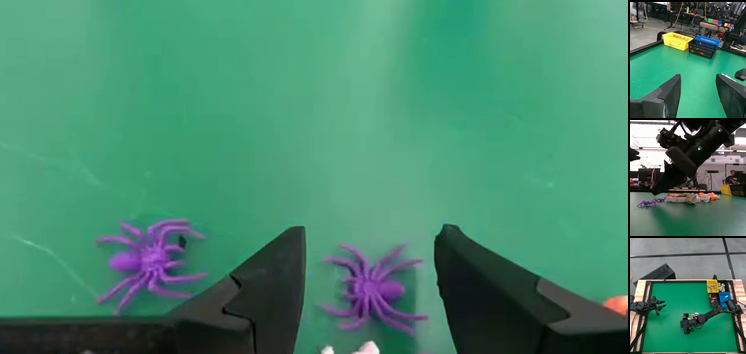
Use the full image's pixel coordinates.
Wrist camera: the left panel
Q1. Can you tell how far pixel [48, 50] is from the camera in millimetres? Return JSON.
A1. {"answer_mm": 154}

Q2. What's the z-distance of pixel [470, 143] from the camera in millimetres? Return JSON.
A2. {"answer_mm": 152}

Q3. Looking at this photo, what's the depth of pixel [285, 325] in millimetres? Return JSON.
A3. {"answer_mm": 82}

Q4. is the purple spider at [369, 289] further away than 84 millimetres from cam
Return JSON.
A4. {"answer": true}

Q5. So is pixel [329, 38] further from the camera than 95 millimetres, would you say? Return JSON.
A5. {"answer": true}

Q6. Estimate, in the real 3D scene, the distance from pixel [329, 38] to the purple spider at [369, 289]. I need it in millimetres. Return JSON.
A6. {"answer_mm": 106}

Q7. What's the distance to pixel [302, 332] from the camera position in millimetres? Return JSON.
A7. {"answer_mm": 117}

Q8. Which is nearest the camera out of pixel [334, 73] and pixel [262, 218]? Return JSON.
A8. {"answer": "pixel [262, 218]"}

